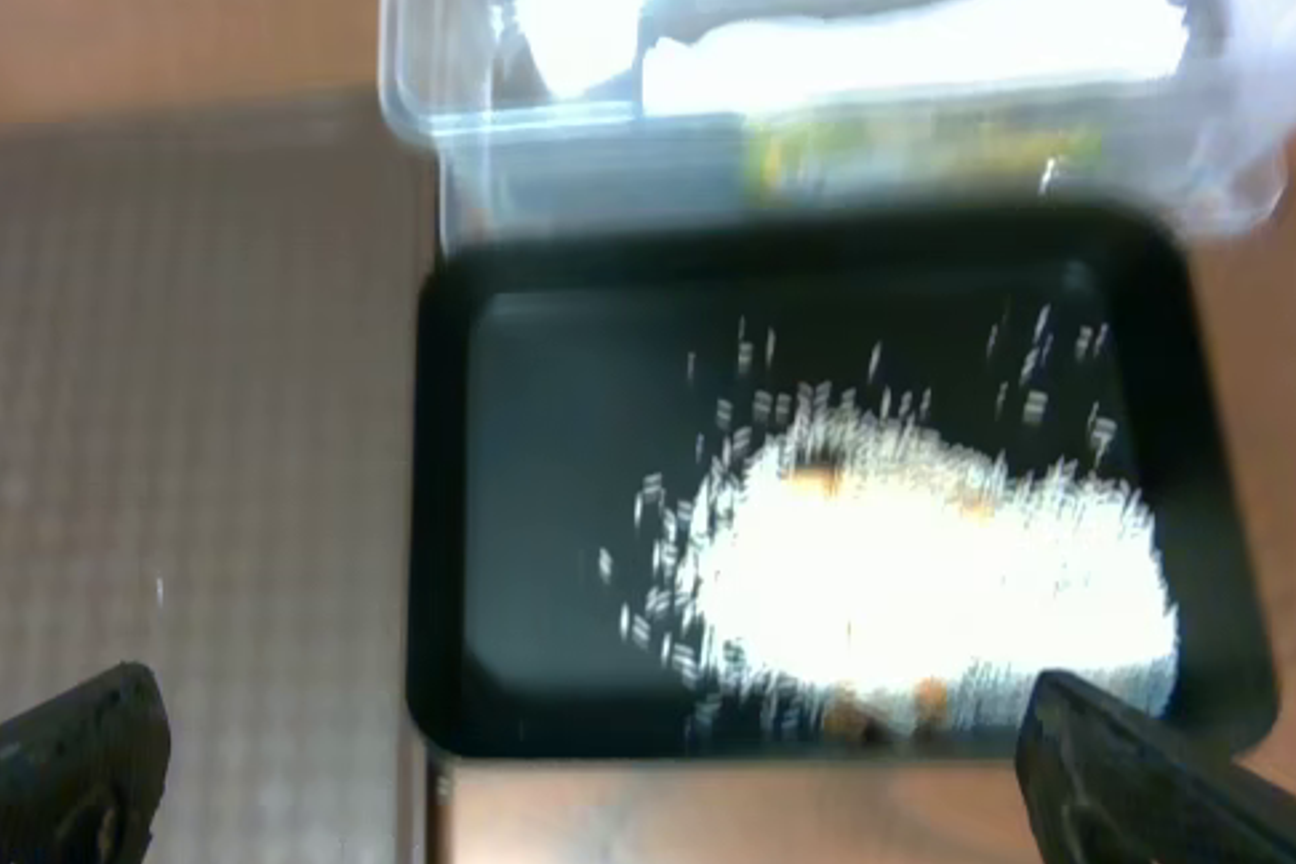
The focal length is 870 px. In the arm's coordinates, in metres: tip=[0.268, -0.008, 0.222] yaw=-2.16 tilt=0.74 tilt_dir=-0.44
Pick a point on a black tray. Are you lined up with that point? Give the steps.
Black tray: at (564, 324)
Where the gripper would land if it went straight down: (664, 710)
Gap right in the image ≈ -0.037 m
Gap up in the image ≈ 0.149 m
Image right, in the arm's axes = (cos(yaw), sin(yaw)) = (cos(-2.16), sin(-2.16)) = (-0.556, -0.831)
Image up, in the arm's axes = (-sin(yaw), cos(yaw)) = (0.831, -0.556)
Move = gap right * image right + gap up * image up = -0.037 * (-0.556, -0.831) + 0.149 * (0.831, -0.556) = (0.144, -0.052) m
Goal = tip + move = (0.268, -0.008) + (0.144, -0.052) = (0.412, -0.060) m
Distance to move = sqrt(0.144^2 + (-0.052)^2) = 0.153 m
Lined up (within 0.02 m)? 0.153 >= 0.02, so no
